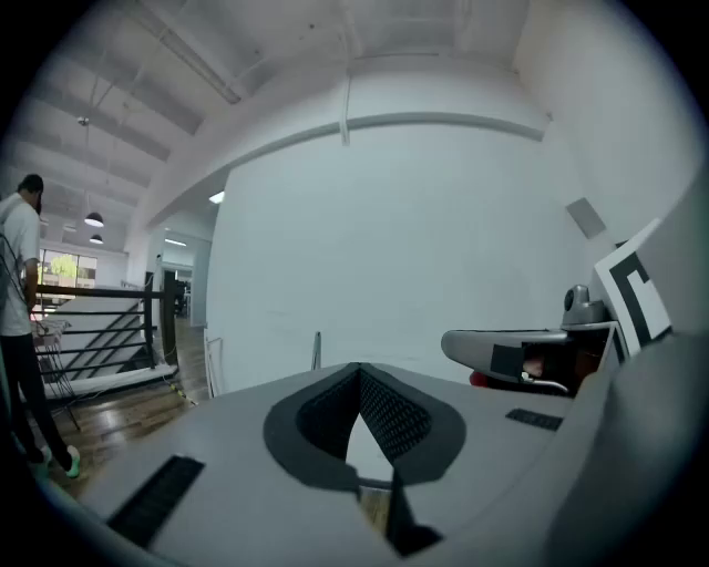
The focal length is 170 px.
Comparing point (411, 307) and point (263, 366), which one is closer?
point (411, 307)

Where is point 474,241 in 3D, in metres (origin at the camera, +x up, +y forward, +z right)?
(0.170, 0.606, 0.496)

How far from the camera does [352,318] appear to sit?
2.311ft

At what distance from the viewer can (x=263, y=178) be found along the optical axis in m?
0.91

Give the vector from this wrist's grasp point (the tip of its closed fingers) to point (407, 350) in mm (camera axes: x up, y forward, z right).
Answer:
(-224, 527, 199)

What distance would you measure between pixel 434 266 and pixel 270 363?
0.94 meters

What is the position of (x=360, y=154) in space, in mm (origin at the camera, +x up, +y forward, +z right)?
(678, 758, 23)

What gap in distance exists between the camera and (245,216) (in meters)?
0.92

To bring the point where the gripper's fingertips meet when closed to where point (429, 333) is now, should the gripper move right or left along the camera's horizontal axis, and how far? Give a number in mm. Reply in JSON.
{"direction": "right", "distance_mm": 284}

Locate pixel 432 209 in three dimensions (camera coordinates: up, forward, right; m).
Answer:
(0.316, 0.657, 0.332)

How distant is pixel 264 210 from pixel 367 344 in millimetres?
933

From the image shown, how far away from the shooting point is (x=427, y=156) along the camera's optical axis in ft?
2.21

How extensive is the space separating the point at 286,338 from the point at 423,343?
2.101ft

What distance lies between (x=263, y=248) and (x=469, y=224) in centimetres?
103.3

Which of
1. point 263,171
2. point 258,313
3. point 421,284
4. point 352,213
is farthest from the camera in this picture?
point 263,171

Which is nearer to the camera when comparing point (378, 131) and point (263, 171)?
point (378, 131)

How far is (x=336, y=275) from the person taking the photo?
73.9 centimetres

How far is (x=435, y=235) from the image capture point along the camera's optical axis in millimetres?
648

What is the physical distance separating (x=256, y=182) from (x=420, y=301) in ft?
4.02

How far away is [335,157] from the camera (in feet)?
2.60

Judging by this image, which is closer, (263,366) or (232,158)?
(263,366)

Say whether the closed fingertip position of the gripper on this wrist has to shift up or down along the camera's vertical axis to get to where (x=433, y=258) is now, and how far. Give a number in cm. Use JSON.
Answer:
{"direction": "up", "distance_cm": 15.1}

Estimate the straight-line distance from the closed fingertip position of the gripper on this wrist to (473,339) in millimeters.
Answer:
83

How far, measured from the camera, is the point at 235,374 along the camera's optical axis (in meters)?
0.86

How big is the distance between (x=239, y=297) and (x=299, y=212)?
2.006ft

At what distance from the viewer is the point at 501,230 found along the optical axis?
0.58 meters

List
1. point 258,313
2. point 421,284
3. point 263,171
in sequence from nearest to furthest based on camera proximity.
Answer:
point 421,284, point 258,313, point 263,171
